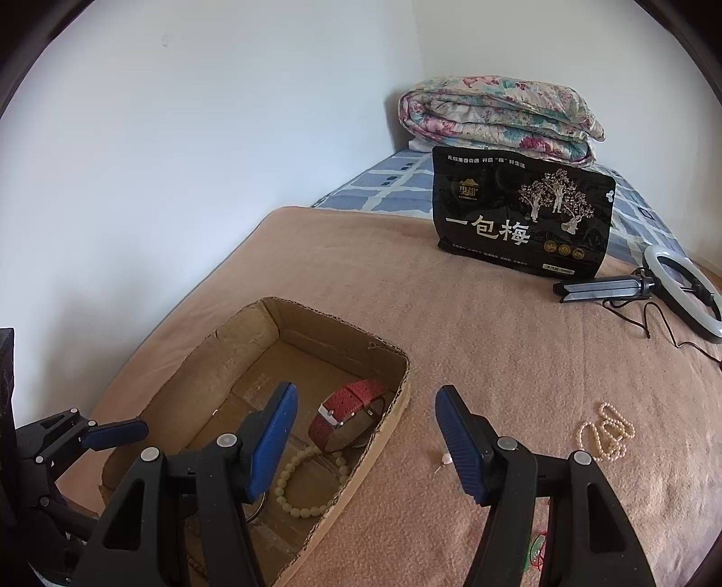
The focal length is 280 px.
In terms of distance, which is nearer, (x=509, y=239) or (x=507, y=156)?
(x=507, y=156)

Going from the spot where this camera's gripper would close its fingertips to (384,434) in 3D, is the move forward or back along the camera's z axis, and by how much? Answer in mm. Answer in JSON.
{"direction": "forward", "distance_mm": 42}

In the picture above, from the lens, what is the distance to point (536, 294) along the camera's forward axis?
29.6 centimetres

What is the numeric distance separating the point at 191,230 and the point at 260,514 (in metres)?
0.430

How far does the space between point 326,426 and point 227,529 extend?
12.8 centimetres

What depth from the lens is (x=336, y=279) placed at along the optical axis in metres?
0.366

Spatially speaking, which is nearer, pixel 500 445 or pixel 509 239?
pixel 500 445

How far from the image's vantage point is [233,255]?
461 mm

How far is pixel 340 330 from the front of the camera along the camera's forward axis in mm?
225

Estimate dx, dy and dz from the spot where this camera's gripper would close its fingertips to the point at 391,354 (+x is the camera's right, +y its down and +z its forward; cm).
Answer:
(1.9, -0.7, 6.8)

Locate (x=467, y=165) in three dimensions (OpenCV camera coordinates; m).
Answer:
(0.127, -0.181, 0.287)

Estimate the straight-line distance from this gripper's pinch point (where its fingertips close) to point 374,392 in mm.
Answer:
52

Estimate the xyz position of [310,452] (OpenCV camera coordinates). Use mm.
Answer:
(-41, 109, 197)

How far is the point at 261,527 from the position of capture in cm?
15.7

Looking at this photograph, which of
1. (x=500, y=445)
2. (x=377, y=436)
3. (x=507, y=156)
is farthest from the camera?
(x=507, y=156)

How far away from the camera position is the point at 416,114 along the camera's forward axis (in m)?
0.786

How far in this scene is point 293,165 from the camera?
551 mm

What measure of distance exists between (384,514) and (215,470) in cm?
15.7

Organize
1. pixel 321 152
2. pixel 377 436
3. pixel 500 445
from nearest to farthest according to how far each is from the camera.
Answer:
pixel 500 445 → pixel 377 436 → pixel 321 152

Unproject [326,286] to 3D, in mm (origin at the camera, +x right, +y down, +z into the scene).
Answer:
(-48, -36, 360)

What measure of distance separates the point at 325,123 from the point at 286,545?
2.608 feet

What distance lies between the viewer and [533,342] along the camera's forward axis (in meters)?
0.249

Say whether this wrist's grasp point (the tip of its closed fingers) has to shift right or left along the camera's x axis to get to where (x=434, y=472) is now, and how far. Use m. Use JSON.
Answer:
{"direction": "right", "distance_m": 0.053}

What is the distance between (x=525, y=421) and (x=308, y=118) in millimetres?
708

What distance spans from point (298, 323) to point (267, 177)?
402 mm

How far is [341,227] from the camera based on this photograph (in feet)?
1.531

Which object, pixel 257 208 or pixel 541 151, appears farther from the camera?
pixel 541 151
